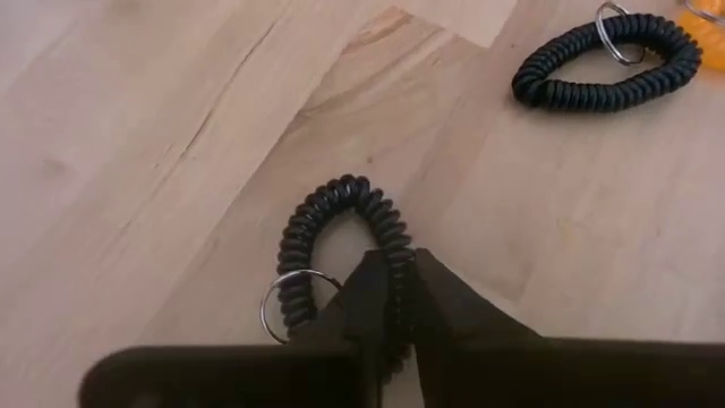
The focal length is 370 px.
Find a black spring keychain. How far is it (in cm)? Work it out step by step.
Location: (646, 30)
Edges: (577, 27), (631, 107)
Span in pixels = sqrt((631 - 577)**2 + (107 - 27)**2) = 97 px
True span ~ 2.6 cm
Depth = focal length * true span / span in pixels = 370 * 2.6 / 97 = 9.9 cm
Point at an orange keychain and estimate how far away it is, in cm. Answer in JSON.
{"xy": [700, 20], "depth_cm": 10.2}
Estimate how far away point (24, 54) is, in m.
0.101
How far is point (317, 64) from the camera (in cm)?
9.7
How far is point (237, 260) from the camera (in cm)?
8.6
